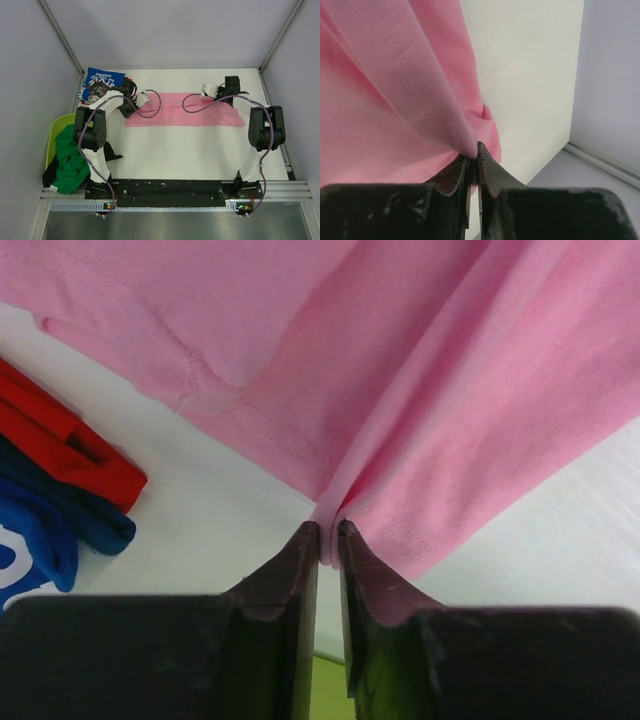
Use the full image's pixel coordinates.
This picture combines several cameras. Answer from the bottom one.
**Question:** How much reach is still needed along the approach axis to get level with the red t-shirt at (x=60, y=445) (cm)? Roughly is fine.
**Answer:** 3 centimetres.

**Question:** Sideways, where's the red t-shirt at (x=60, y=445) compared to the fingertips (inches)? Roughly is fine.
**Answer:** Left by 4 inches.

